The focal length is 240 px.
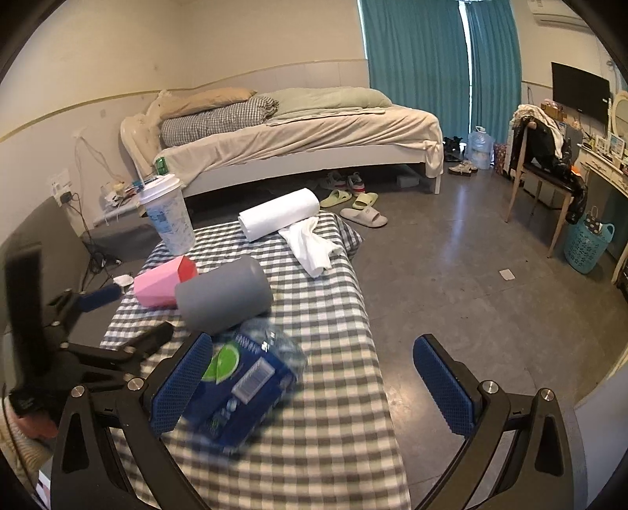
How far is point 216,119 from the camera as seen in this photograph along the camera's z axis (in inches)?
53.02

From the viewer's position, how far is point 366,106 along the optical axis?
165.0cm

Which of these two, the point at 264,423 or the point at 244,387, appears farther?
the point at 264,423

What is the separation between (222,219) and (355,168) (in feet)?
3.53

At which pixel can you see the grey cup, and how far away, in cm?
[224,292], 23.9 cm

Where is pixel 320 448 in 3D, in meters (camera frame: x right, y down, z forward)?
(0.005, 0.155, 0.160)

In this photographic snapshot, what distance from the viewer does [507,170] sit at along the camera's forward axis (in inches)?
69.54

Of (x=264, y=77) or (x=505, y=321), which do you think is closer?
(x=505, y=321)

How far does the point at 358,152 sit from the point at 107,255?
4.891ft

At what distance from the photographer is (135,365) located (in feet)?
0.39

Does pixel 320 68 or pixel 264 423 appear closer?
pixel 264 423

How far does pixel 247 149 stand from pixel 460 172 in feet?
6.31

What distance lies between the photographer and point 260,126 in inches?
52.43

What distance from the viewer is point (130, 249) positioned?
0.80 metres

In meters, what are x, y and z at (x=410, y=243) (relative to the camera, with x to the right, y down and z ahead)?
(0.503, -0.107, 1.190)

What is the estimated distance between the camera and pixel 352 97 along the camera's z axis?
1625mm

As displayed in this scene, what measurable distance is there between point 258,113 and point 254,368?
5.485 feet

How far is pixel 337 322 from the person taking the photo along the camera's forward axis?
0.865 feet
